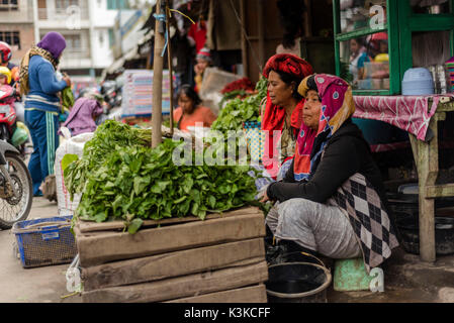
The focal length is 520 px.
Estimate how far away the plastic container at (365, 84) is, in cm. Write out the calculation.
Edges: (358, 83), (371, 83)
Physical span ≈ 11.8 cm
Span in pixels = 371 - 358 = 13 px
Distance = focal length · physical span / span in pixels = 520 · 11.8 / 13 = 472.0 cm
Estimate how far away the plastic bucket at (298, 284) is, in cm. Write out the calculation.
Edges: (266, 282), (331, 282)
Physical span ≈ 36.8 cm
Span in pixels = 331 - 266 = 65 px
Distance = focal length · physical span / span in pixels = 520 · 36.8 / 65 = 294.4 cm
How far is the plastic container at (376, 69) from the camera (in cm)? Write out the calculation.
Edges: (364, 70), (389, 70)
Physical span ≈ 20.5 cm
Span in pixels = 389 - 364 = 25 px
Distance = focal length · physical span / span in pixels = 520 · 20.5 / 25 = 426.4 cm
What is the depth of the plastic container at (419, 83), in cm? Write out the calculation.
Edges: (401, 81), (433, 81)
Physical span ≈ 22.5 cm
Span in pixels = 433 - 401 = 32 px
Distance = focal length · physical span / span in pixels = 520 · 22.5 / 32 = 365.6 cm
